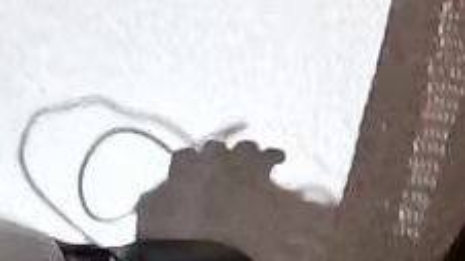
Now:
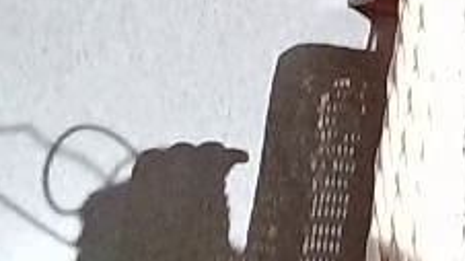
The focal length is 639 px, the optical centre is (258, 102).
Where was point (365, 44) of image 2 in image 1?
out of view
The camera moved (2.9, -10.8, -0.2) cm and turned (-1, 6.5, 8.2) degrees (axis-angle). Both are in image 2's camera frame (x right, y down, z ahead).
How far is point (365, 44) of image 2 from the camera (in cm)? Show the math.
Same point in image 1: out of view, so can't triangulate
Depth by eye: about 59.8 cm
